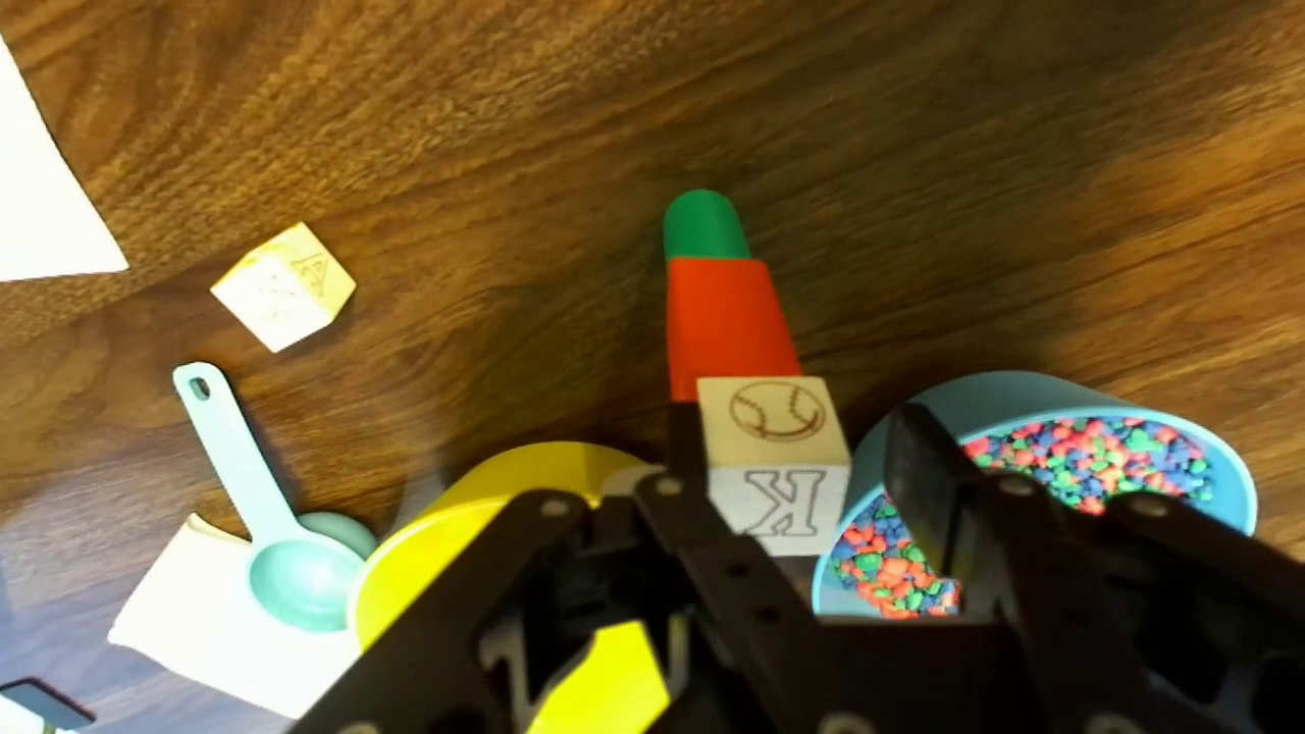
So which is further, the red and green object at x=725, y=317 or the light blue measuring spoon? The light blue measuring spoon.
